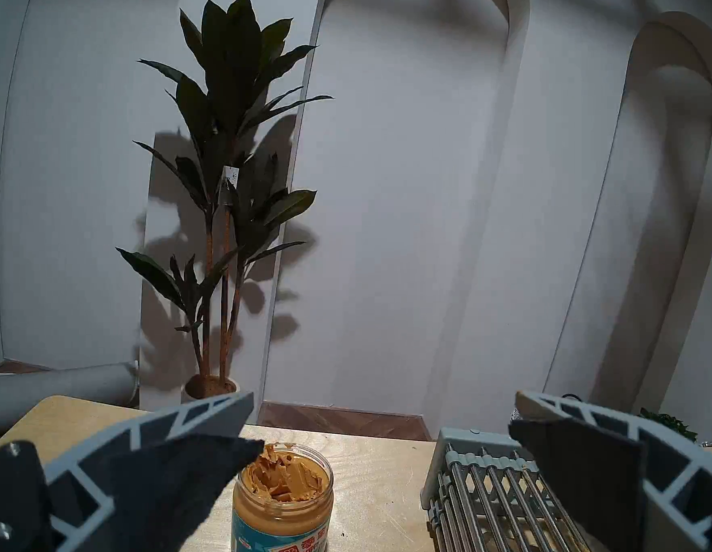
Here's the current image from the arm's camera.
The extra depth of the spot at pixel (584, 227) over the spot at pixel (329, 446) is 1.14 m.
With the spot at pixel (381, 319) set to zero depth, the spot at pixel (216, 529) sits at -1.50 m.
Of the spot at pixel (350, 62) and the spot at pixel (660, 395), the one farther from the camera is the spot at pixel (660, 395).
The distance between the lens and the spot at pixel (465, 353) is 1.69 m.
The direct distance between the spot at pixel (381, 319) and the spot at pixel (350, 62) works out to 1.10 m.
